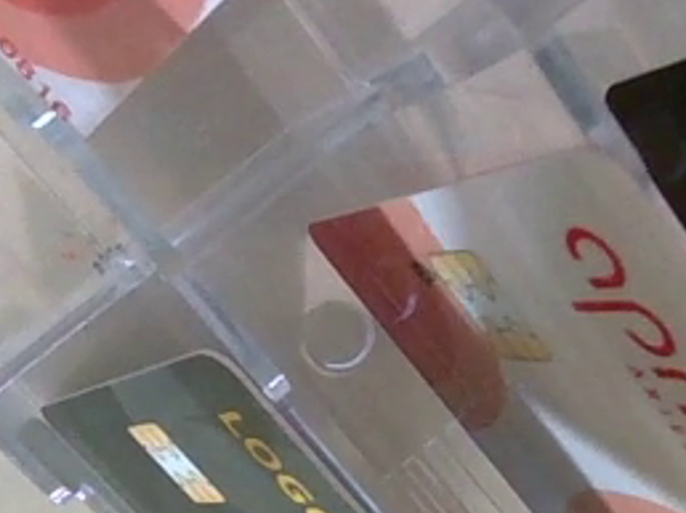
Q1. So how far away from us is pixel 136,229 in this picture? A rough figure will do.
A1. 13 centimeters from the camera.

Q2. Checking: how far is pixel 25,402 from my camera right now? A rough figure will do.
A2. Close to 13 centimeters.

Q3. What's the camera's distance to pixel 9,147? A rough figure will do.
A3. Looks like 12 centimeters.

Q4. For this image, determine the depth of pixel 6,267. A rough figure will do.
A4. Approximately 13 centimeters.

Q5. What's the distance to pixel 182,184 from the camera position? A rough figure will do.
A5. Somewhere near 12 centimeters.

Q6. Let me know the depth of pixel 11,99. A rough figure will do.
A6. About 12 centimeters from the camera.

